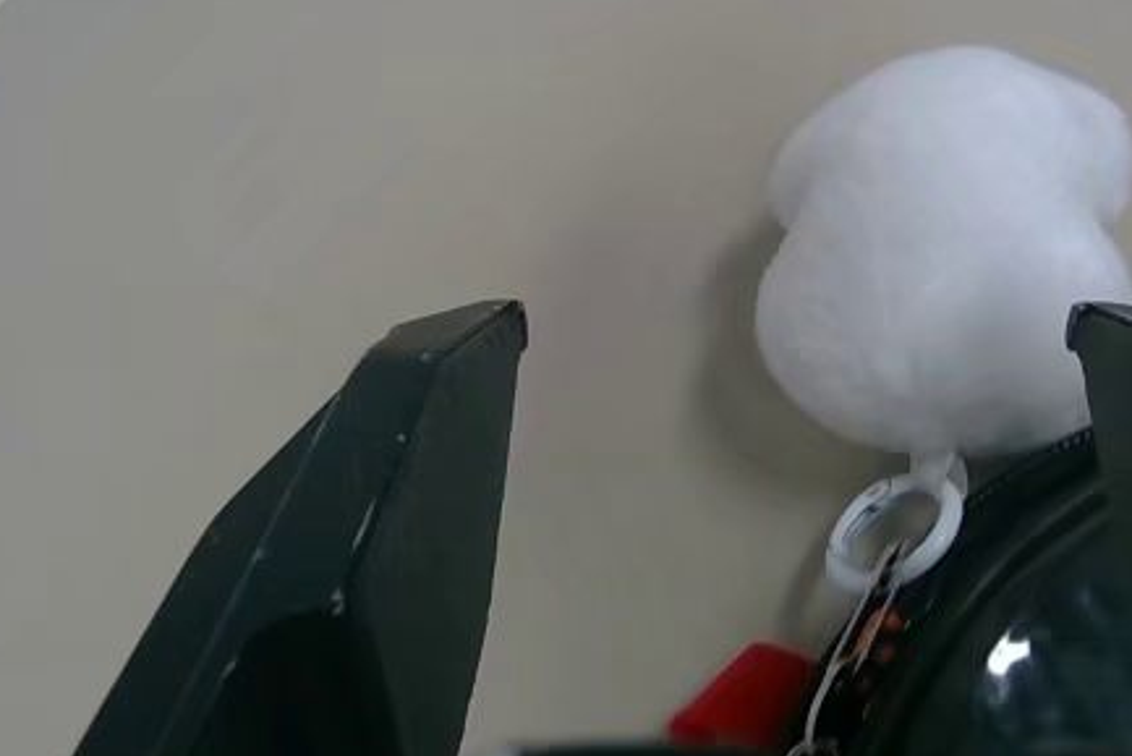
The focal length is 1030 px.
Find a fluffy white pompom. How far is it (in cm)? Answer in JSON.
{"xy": [950, 247], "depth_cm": 14.0}
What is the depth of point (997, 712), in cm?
13.2
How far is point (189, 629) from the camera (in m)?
0.061
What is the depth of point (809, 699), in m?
0.138
